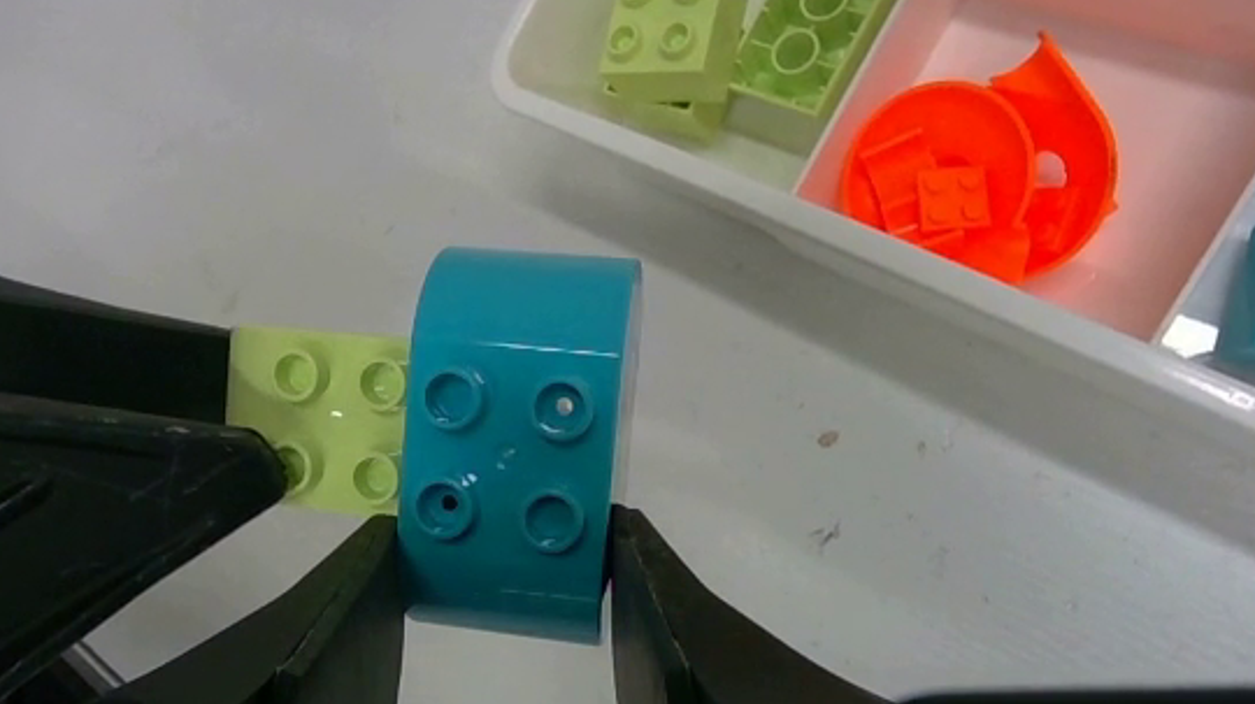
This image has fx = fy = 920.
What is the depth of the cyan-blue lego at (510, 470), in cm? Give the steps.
Actual size ≈ 5.6 cm
Edge pixels: (493, 627), (534, 255)
Size in the image = √((534 - 493)² + (627 - 255)²) = 374 px
Depth = focal length · actual size / size in the image = 920 · 5.6 / 374 = 13.8 cm
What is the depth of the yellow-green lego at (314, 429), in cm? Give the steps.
Actual size ≈ 2.9 cm
Edge pixels: (309, 504), (321, 332)
Size in the image = √((321 - 309)² + (504 - 332)²) = 172 px
Depth = focal length · actual size / size in the image = 920 · 2.9 / 172 = 15.5 cm
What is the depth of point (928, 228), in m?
0.22
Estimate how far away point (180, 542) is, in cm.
14.9
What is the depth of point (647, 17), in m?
0.25
